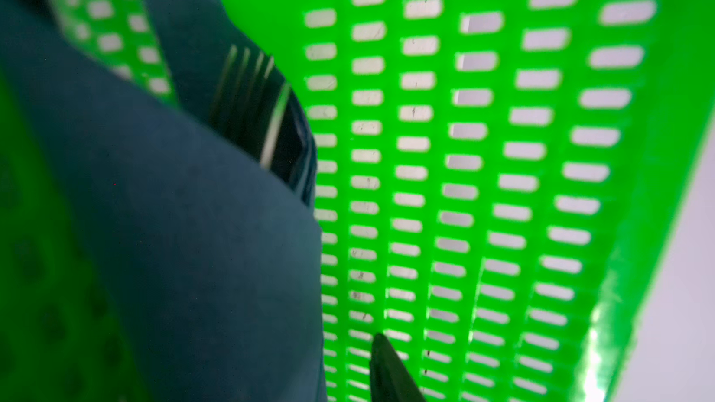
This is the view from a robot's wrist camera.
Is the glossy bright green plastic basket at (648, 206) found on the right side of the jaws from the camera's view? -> Yes
